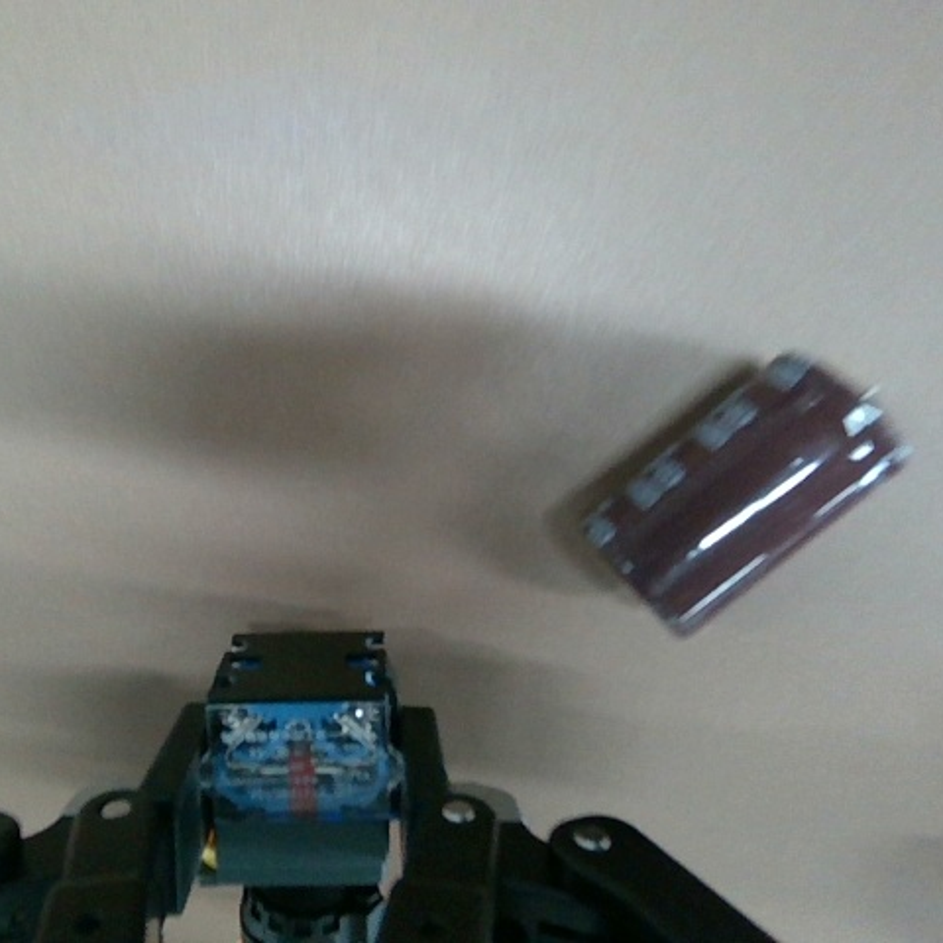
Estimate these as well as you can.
I'm curious how long the brown capacitor is.
(a) 51 millimeters
(b) 15 millimeters
(c) 28 millimeters
(d) 95 millimeters
a
Measure the width of the brown capacitor from the image.
(a) 57 millimeters
(b) 28 millimeters
(c) 14 millimeters
(d) 115 millimeters
b
In this picture, how far from the camera is the brown capacitor?
(a) 550 millimeters
(b) 133 millimeters
(c) 65 millimeters
(d) 270 millimeters
b
